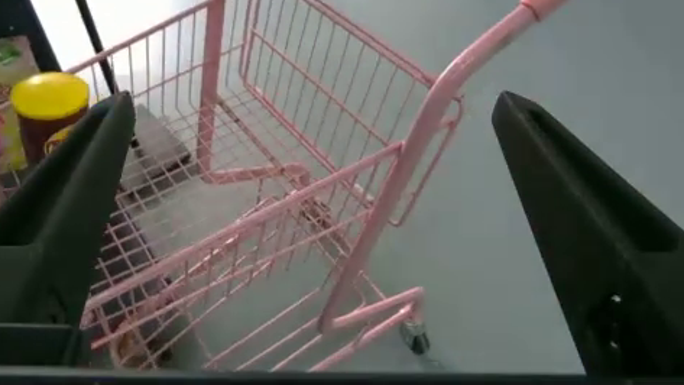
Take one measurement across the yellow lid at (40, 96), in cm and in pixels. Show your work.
Actual span ≈ 7.0 cm
Endpoints: (10, 96), (87, 96)
Apparent span = 87 - 10 = 77 px
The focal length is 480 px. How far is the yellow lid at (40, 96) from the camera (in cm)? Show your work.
Depth = focal length × actual span / apparent span = 480 × 7.0 / 77 = 43.6 cm
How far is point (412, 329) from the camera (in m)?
1.01
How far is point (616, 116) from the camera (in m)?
1.57
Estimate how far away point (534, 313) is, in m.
1.11
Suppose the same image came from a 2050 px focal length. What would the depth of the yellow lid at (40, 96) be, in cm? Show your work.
Depth = focal length × actual span / apparent span = 2050 × 7.0 / 77 = 186.4 cm
